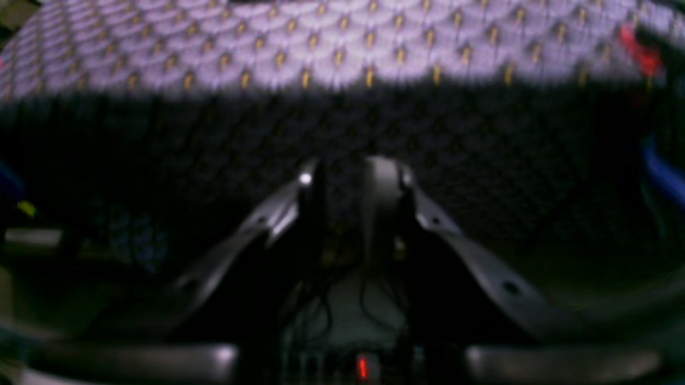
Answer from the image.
### Distance of the surface at (x=241, y=50) from the lens (cm)? No need to be exact.
~21 cm.

### Depth of the surface at (x=105, y=16) from the viewer (cm)? No need to be exact.
~25 cm.

### what is distance of the surface at (x=214, y=30) to the camera
[cm] No need to be exact.
~22 cm.

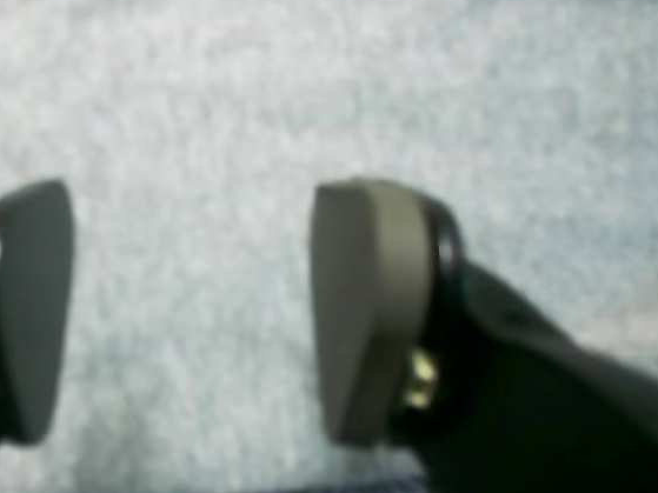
### Distance of the surface at (x=339, y=106) from the lens (cm)? No need to be exact.
~17 cm.

### Depth of the surface at (x=542, y=262) from the viewer (cm)? No need to be exact.
~18 cm.

### what is distance of the surface at (x=252, y=485) to the camera
[cm] No need to be exact.
~16 cm.

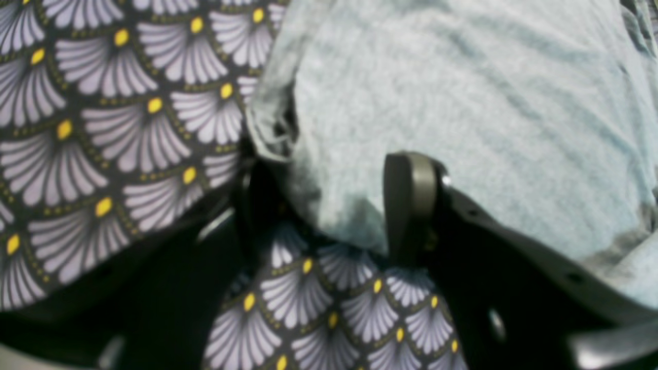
### Distance of the surface at (x=71, y=56) from the lens (cm)? No need to be exact.
~9 cm.

### Depth of the surface at (x=275, y=96) from the viewer (cm)? No need to be exact.
~12 cm.

### what is distance of the surface at (x=452, y=64) to the camera
[cm] No need to be exact.
~17 cm.

